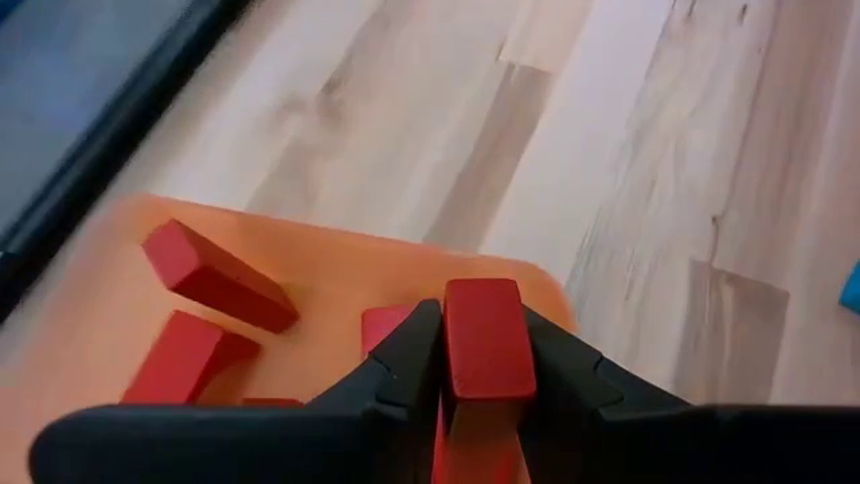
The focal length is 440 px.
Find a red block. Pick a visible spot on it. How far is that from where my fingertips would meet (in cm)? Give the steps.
Where the fingertips would meet: pixel (474, 322), depth ≈ 11.0 cm
Red block: pixel (202, 270), depth ≈ 14.9 cm
Ahead = object depth - fingertip depth = 14.9 - 11.0 = 3.9 cm
Right of the fingertips ≈ -9.0 cm
Down from the fingertips ≈ -1.1 cm
Straight-line distance = sqrt(ahead^2 + right^2 + down^2) = sqrt(3.9^2 + (-9.0)^2 + (-1.1)^2) = 9.9 cm
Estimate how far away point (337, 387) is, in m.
0.064
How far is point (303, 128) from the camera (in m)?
0.261
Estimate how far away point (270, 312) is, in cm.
19.3
